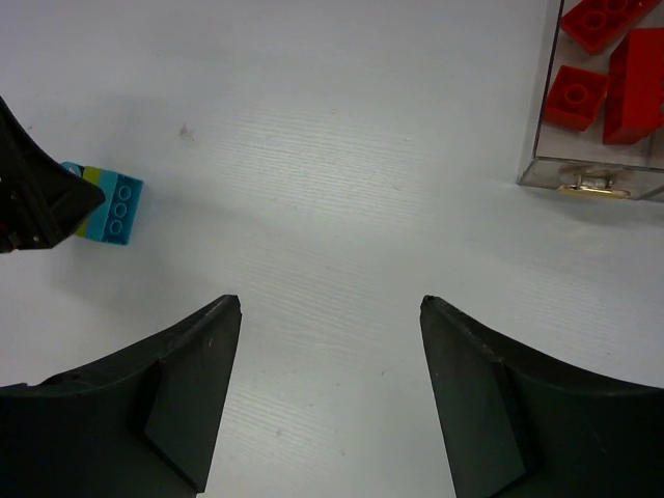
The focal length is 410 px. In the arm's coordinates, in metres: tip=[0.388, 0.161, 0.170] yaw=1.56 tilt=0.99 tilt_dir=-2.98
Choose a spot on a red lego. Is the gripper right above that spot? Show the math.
Red lego: pixel (633, 118)
Spot straight below the gripper: (389, 299)
Offset right in the picture: about 0.156 m
Offset up in the picture: about 0.110 m
Picture right, in the arm's axes = (cos(yaw), sin(yaw)) = (cos(1.56), sin(1.56)) = (0.011, 1.000)
Picture up, in the arm's axes = (-sin(yaw), cos(yaw)) = (-1.000, 0.011)
Move = offset right * picture right + offset up * picture up = 0.156 * (0.011, 1.000) + 0.110 * (-1.000, 0.011) = (-0.108, 0.157) m
Target = tip + move = (0.388, 0.161) + (-0.108, 0.157) = (0.280, 0.318) m
Distance to move = sqrt((-0.108)^2 + 0.157^2) = 0.191 m
Lined up (within 0.02 m)? 0.191 >= 0.02, so no
